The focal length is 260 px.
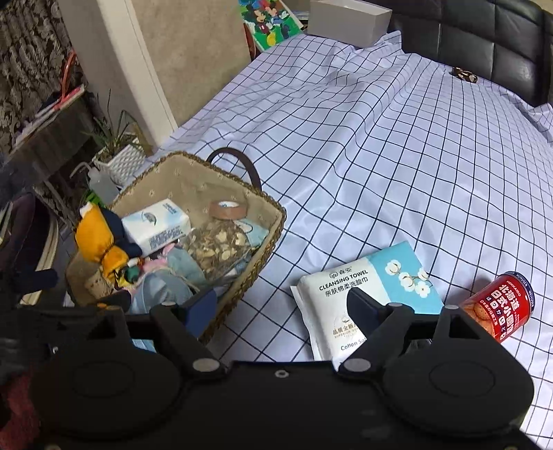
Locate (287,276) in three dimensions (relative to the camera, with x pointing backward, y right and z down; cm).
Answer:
(-33.1, 0.4, 6.3)

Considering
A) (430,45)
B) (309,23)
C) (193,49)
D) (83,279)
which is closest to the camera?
(83,279)

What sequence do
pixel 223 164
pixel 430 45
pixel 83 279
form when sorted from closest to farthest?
1. pixel 83 279
2. pixel 223 164
3. pixel 430 45

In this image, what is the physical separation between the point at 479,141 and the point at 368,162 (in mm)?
271

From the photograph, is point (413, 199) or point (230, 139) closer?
point (413, 199)

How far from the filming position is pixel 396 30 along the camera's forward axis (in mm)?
785

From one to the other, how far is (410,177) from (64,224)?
1402 mm

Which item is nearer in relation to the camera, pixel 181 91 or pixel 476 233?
pixel 476 233

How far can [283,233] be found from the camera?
35.2 cm

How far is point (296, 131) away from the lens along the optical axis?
0.421 metres

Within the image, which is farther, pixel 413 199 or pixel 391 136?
pixel 391 136

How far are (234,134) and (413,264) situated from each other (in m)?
0.358

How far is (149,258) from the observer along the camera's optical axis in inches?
10.16

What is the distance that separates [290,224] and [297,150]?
0.125m

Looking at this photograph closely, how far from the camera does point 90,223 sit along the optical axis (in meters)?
0.204

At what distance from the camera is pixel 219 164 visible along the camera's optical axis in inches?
15.57

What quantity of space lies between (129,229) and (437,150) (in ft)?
1.608

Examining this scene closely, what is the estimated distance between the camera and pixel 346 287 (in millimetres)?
256

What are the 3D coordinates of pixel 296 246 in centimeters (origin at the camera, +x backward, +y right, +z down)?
(-34.7, 1.7, 2.4)

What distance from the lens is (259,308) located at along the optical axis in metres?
0.307

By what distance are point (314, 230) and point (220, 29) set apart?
1.975 feet

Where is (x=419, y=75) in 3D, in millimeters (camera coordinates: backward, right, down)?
(-560, 383, -430)

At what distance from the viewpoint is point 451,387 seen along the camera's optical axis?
41 millimetres
